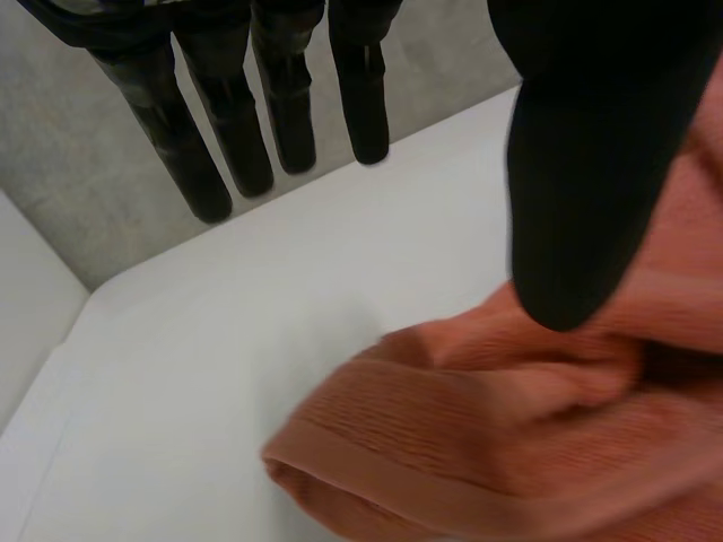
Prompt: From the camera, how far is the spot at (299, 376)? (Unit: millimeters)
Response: About 300 millimeters.

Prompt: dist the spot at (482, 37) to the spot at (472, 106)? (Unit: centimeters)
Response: It's about 9.9 centimeters.

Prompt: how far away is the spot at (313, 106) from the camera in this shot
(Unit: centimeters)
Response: 64.3 centimeters or so.

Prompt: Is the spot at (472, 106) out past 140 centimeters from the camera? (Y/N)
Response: N

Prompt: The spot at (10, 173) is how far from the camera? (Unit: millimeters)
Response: Somewhere near 573 millimeters.

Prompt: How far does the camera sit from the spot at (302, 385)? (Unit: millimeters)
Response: I'd estimate 292 millimeters.

